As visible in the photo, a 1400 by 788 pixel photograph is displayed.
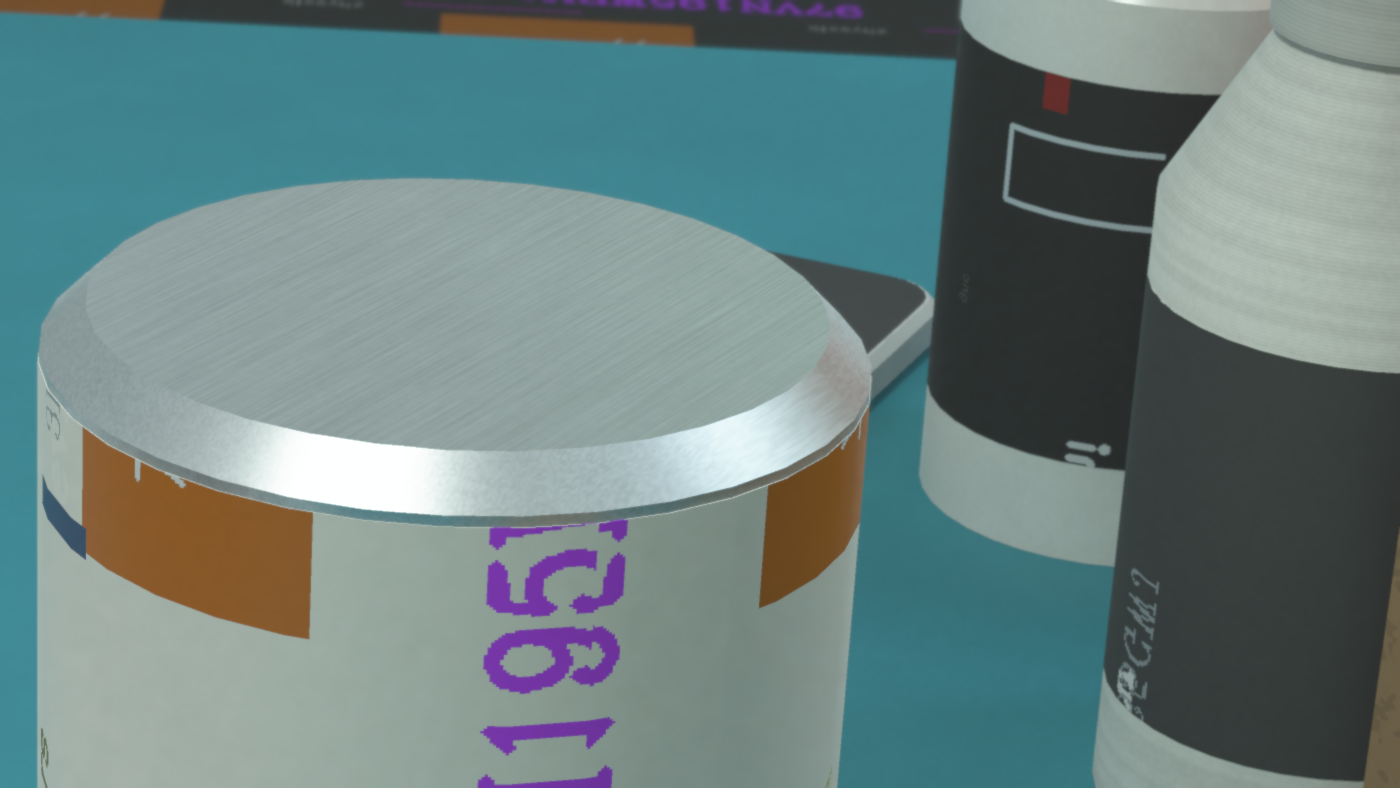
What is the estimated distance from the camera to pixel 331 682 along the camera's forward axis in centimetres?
33.7

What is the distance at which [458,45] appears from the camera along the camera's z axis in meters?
0.793

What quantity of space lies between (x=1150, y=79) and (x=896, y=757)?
0.334 ft

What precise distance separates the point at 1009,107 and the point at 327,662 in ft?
0.830

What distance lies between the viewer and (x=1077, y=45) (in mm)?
560

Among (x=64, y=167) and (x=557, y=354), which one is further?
(x=64, y=167)

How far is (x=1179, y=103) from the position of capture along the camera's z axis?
55.9 centimetres

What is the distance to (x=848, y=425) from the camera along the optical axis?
13.92 inches

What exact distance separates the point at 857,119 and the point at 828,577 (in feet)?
1.362

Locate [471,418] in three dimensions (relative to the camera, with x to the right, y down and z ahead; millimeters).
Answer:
(-19, 2, 339)

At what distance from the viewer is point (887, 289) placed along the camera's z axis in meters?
0.661

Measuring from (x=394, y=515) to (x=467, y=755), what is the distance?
0.074 feet

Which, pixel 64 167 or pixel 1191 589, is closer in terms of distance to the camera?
pixel 1191 589

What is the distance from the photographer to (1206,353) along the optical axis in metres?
0.485

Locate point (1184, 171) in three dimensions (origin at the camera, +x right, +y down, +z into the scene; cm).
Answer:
(5.8, -2.7, 49.1)

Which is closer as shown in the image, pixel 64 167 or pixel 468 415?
pixel 468 415

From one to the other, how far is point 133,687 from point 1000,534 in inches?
10.24

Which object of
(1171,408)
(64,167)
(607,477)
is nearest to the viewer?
(607,477)

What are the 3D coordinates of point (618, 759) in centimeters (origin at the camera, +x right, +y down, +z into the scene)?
(-0.7, 3.1, 34.3)

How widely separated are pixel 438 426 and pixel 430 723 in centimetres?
2.5

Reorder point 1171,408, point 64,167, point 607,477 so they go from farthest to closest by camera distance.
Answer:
1. point 64,167
2. point 1171,408
3. point 607,477

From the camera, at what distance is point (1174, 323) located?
1.607 feet

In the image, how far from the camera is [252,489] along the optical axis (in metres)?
0.333
